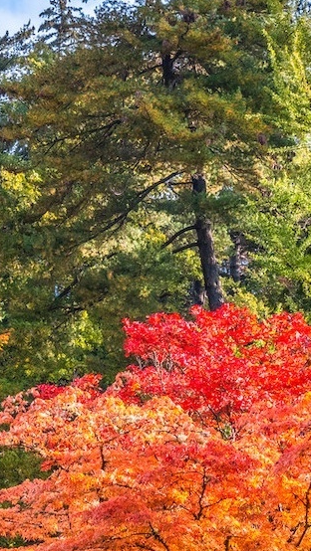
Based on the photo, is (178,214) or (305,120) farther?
(178,214)

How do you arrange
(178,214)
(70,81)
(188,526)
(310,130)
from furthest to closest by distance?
1. (178,214)
2. (70,81)
3. (310,130)
4. (188,526)

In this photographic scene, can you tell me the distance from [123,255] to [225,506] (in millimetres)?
12393

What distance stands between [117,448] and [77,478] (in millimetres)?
391

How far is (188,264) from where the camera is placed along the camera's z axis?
21723 millimetres

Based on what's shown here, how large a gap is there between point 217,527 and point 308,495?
0.67 metres

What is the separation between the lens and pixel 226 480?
6.65 meters

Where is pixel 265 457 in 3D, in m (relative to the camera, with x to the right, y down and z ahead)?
(0.75, 1.24, 6.62)

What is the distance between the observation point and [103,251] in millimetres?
19319

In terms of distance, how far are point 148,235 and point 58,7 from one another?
856 cm

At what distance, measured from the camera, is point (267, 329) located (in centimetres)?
1145

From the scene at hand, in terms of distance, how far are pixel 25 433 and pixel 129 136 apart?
30.6ft

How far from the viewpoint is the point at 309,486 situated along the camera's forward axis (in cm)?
650

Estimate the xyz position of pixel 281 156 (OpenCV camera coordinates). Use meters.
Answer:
(2.41, -2.25, 19.28)

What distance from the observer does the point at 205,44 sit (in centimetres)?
1687

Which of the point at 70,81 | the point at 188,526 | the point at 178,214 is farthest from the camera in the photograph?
the point at 178,214

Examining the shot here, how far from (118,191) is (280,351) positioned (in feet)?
27.7

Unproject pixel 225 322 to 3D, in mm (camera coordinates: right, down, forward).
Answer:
(831, 563, 11647)

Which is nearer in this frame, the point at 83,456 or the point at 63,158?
the point at 83,456

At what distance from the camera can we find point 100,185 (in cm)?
1788

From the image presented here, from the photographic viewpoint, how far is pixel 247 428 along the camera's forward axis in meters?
7.66

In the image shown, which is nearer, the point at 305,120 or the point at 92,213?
the point at 305,120

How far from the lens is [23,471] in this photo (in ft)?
46.8
